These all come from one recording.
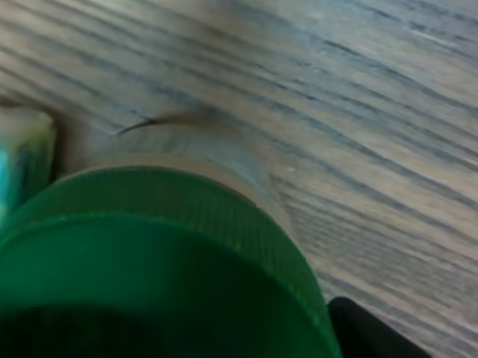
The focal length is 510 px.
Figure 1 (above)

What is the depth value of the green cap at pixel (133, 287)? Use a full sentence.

The camera sees the green cap at pixel (133, 287) at a depth of 6.8 centimetres.

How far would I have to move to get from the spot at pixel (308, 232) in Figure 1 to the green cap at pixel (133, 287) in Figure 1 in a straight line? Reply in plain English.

Straight-line distance, the spot at pixel (308, 232) in Figure 1 to the green cap at pixel (133, 287) in Figure 1: 9.5 centimetres.

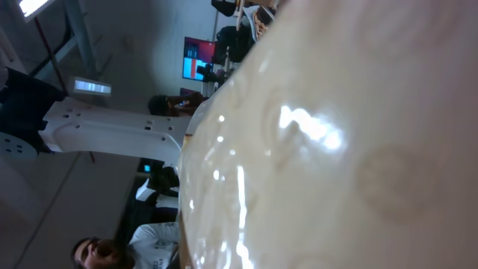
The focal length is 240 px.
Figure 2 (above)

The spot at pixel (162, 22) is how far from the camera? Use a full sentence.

The estimated depth of the spot at pixel (162, 22) from the camera is 325.3 centimetres.

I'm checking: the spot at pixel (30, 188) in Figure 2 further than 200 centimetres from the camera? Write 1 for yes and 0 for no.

1

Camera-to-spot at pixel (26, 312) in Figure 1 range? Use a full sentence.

Along the camera's viewing axis, the spot at pixel (26, 312) in Figure 1 is 6.8 centimetres out.

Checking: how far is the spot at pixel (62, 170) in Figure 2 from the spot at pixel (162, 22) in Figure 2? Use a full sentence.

The distance separating the spot at pixel (62, 170) in Figure 2 and the spot at pixel (162, 22) in Figure 2 is roughly 271.3 centimetres.

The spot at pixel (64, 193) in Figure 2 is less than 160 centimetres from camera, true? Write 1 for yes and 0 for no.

0

